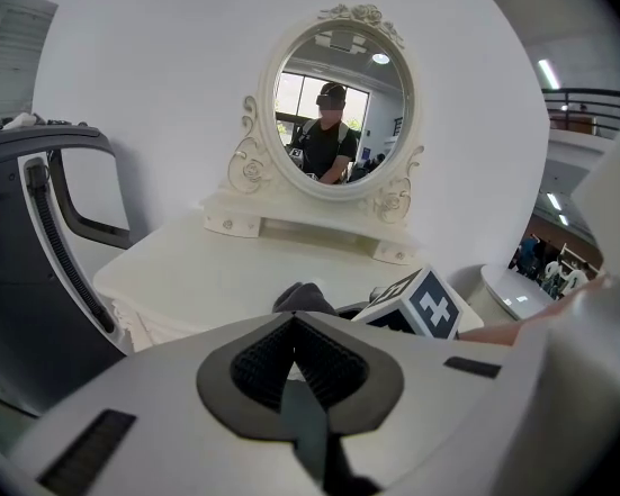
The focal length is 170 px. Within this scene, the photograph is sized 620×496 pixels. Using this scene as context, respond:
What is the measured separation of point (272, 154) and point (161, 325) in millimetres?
509

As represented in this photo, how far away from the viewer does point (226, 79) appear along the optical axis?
33.2cm

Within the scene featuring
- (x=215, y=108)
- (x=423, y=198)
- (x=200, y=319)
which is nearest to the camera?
(x=200, y=319)

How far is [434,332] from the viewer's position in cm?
11.4

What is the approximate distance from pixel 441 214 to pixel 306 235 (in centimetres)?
61.3

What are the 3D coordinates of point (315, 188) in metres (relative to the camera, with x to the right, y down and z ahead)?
(0.020, -0.193, 0.529)

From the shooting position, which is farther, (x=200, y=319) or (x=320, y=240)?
(x=320, y=240)

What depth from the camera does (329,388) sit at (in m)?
0.079

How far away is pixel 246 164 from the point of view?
1.535ft

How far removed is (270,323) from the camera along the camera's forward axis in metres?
0.093

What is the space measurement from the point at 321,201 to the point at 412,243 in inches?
13.48

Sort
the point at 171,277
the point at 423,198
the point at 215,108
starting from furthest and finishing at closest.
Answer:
1. the point at 423,198
2. the point at 215,108
3. the point at 171,277

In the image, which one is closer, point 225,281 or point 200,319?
point 200,319

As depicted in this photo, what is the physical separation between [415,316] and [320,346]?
82 mm

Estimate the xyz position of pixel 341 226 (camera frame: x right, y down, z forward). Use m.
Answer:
(0.094, -0.063, 0.501)

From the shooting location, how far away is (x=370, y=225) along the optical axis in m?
0.588

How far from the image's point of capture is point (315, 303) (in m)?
0.244

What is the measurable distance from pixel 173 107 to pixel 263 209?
1.615 ft

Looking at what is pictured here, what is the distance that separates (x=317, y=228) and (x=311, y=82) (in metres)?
0.509

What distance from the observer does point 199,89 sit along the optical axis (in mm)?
335

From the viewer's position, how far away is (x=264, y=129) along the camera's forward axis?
424 mm

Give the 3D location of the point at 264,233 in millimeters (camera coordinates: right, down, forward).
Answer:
(-146, -47, 535)

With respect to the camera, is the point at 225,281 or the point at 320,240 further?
the point at 320,240
